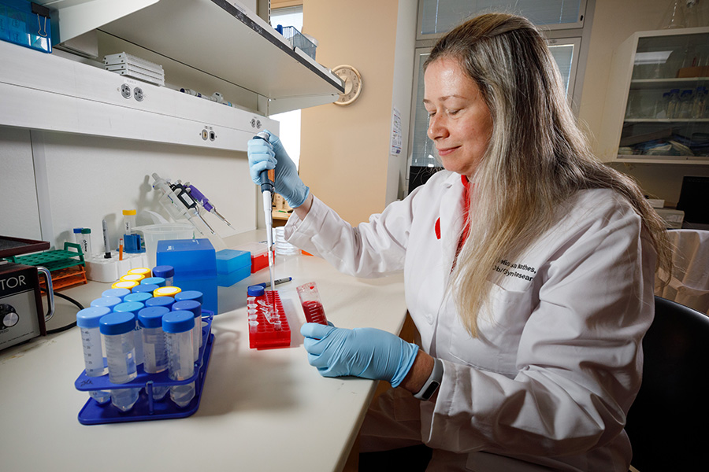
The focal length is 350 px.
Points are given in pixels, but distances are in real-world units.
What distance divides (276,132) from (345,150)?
3.88 ft

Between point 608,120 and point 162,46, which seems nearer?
point 162,46

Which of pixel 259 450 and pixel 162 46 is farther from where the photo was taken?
pixel 162 46

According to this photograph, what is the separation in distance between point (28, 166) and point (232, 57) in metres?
0.77

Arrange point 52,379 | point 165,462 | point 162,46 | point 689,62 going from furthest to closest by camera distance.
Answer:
point 689,62
point 162,46
point 52,379
point 165,462

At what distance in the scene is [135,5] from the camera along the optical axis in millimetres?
856

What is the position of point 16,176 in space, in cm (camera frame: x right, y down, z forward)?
(-92, -16, 95)

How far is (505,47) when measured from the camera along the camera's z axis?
0.77 m

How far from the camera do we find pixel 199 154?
5.32ft

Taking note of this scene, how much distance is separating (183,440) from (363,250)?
841 mm

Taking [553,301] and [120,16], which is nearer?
[553,301]

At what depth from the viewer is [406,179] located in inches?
150

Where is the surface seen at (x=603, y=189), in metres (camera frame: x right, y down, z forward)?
(0.57, -0.11, 0.79)

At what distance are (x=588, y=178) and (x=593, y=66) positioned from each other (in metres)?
3.04

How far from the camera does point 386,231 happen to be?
129 centimetres

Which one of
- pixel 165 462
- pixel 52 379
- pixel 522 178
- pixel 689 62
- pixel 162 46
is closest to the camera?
pixel 165 462

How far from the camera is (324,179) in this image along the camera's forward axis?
10.6ft

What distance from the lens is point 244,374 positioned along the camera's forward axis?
67 centimetres

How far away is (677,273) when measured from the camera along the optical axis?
1.87 m

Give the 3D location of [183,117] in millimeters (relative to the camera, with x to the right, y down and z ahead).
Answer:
(-634, -439, 1292)

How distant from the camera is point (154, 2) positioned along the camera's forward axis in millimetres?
820

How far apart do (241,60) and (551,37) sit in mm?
3119

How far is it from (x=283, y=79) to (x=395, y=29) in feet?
5.40
